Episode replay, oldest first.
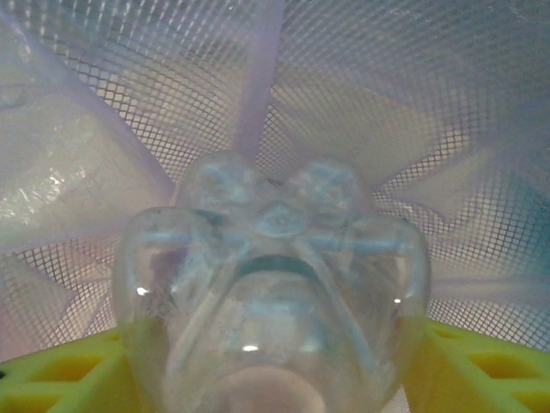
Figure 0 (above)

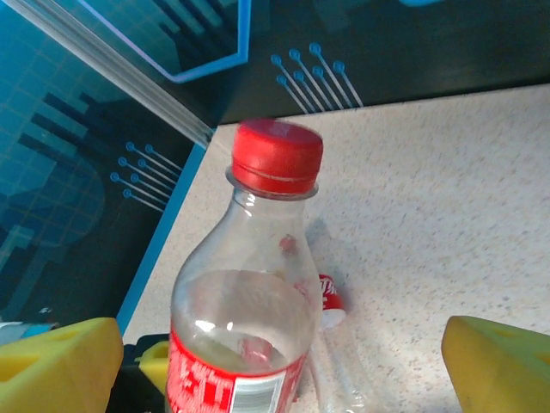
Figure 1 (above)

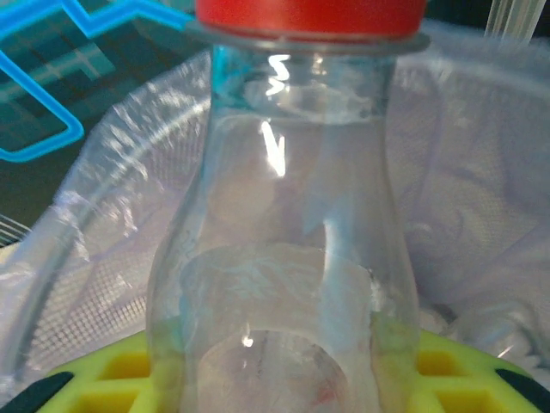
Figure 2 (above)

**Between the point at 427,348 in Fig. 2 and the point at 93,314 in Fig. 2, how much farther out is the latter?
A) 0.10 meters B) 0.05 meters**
A

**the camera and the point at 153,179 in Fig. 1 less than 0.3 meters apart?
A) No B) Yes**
A

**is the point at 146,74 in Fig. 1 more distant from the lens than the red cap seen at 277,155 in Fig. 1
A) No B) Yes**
B

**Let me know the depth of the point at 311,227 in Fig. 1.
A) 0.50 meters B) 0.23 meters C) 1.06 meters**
A

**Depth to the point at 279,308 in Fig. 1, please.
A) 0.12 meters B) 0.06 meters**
A

